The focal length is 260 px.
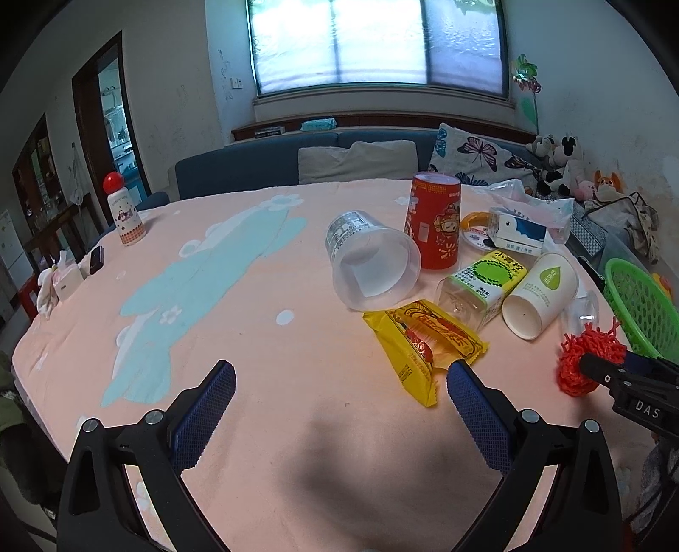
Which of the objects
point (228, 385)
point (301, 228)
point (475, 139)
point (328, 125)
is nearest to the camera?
point (228, 385)

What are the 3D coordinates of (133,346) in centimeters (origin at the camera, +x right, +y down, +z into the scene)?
(-26.5, 7.4, 25.5)

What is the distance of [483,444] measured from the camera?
0.230 feet

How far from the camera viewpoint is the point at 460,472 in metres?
0.141

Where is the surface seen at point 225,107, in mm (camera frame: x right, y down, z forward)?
(-735, -1178, 1274)

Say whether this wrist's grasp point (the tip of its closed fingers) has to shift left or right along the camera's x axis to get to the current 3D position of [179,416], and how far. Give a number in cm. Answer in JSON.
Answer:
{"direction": "left", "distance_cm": 5.2}

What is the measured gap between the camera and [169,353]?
24.7 cm

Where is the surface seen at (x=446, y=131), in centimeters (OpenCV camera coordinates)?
(52.5, -76.7, 103.0)

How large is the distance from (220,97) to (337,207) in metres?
1.471

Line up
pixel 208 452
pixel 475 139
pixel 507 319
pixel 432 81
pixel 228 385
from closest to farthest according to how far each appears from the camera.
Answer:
pixel 228 385 → pixel 208 452 → pixel 507 319 → pixel 475 139 → pixel 432 81

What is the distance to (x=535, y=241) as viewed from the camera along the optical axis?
24.3 cm

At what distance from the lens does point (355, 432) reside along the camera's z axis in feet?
0.589

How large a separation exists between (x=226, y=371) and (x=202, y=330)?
20.4cm

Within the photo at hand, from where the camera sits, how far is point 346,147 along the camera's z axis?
1.186 metres

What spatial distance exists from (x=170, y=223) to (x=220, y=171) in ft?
3.133

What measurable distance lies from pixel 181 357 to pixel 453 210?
1.123 feet

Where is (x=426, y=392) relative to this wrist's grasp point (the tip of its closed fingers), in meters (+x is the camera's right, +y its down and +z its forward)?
(0.067, 0.044, 0.050)

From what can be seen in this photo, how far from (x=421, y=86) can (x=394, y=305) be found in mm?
1992

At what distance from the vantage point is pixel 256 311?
0.290 meters

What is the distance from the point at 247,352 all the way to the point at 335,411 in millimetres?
109

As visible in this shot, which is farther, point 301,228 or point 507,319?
point 301,228

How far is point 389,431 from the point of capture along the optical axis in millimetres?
177

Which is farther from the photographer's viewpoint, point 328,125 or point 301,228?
point 328,125

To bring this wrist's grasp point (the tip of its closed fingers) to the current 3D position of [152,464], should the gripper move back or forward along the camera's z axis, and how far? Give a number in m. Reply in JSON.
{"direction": "back", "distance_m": 0.086}

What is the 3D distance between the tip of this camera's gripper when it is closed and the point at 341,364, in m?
0.104

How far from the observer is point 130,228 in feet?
1.563

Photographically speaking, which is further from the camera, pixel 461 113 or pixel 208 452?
pixel 461 113
